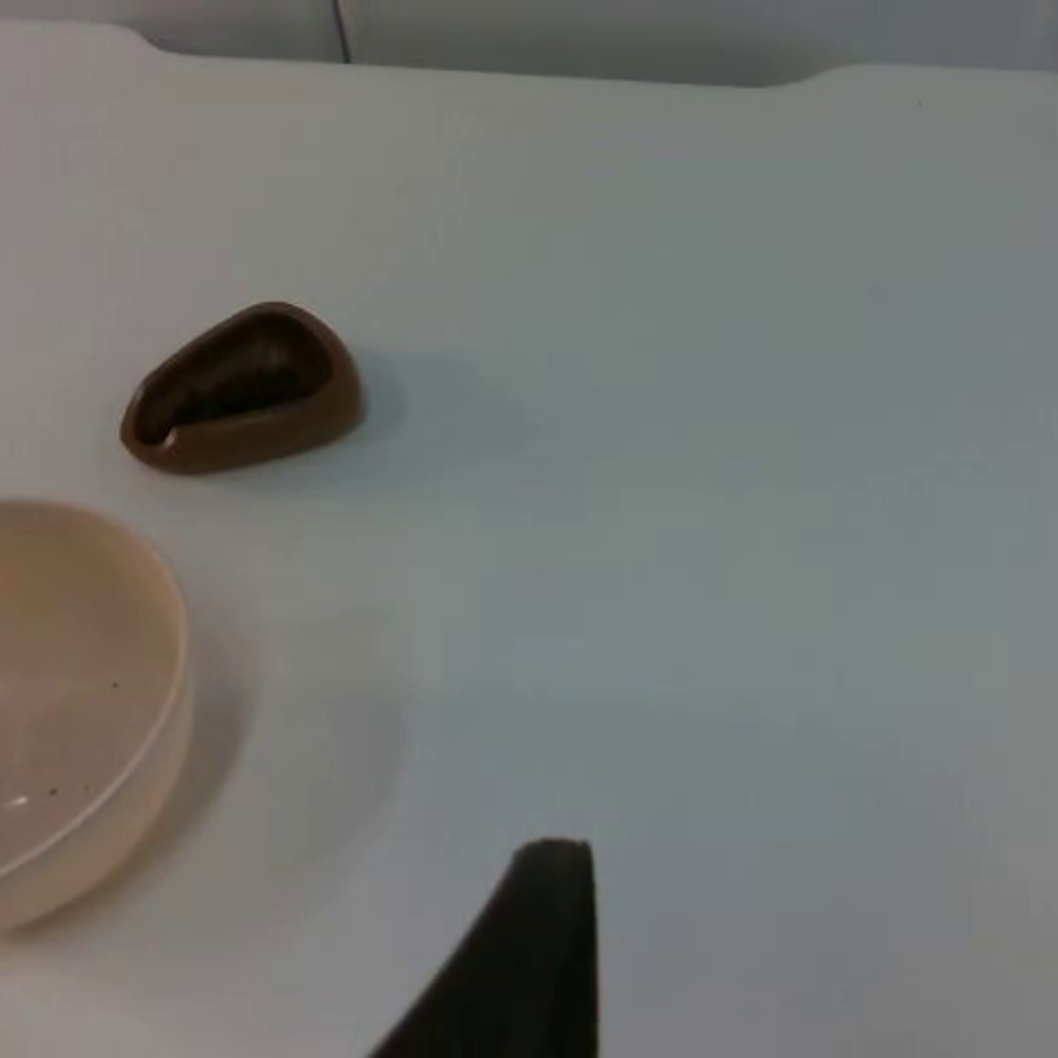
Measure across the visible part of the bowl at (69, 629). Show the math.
Real size ≈ 12.8 cm
Edge pixels: (70, 508), (70, 900)
Apparent size = 900 − 508 = 392 px
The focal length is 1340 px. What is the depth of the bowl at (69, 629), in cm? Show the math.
Distance from the camera = focal length × real size / apparent size = 1340 × 12.8 / 392 = 43.8 cm
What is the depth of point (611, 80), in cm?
76.2
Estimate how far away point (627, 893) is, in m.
0.42
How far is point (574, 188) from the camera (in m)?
0.66
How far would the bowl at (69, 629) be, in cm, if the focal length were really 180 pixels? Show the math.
Distance from the camera = focal length × real size / apparent size = 180 × 12.8 / 392 = 5.9 cm
